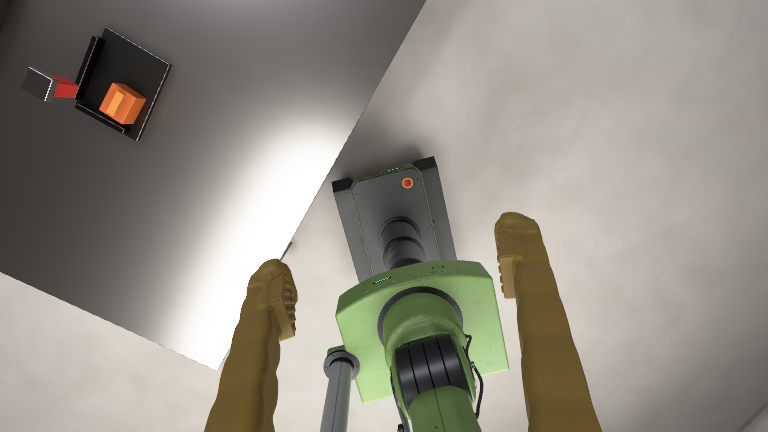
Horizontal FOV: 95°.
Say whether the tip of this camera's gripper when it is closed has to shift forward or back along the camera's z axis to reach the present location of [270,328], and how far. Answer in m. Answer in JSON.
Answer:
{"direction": "back", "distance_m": 0.050}

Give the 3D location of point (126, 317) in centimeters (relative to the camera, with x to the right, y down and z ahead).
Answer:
(-70.3, 27.7, 97.3)

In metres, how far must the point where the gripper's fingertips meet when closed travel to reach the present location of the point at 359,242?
1.564

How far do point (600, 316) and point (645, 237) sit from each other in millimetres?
506

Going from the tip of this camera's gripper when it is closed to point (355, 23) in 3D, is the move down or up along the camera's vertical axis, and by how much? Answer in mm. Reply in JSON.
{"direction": "up", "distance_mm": 457}

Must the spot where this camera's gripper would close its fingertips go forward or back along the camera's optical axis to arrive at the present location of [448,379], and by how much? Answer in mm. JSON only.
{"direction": "forward", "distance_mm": 438}

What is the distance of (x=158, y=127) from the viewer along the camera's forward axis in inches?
33.48

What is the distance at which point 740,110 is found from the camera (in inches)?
69.95

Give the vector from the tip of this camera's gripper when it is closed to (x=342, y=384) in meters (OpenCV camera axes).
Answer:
(-0.094, 0.346, 0.602)

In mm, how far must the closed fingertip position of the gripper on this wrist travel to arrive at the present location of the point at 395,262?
1014

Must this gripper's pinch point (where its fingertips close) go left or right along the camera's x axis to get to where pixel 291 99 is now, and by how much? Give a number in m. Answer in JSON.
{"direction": "left", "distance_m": 0.223}

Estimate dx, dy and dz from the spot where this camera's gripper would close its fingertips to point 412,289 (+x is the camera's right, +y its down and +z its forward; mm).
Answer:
(62, 149, 649)

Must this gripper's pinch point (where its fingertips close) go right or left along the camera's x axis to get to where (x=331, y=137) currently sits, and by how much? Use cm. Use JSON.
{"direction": "left", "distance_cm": 13.2}

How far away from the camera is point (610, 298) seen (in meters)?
2.021

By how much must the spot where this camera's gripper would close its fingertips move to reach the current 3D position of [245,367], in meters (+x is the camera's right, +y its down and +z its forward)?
(-0.043, 0.022, -0.073)

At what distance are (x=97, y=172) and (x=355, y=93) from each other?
0.661 metres

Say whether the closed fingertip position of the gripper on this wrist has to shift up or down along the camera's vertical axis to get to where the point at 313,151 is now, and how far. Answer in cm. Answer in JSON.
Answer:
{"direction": "up", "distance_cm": 17.9}

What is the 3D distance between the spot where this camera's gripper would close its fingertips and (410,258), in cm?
100.5

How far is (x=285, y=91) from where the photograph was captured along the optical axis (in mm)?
839

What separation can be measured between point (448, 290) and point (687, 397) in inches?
95.27
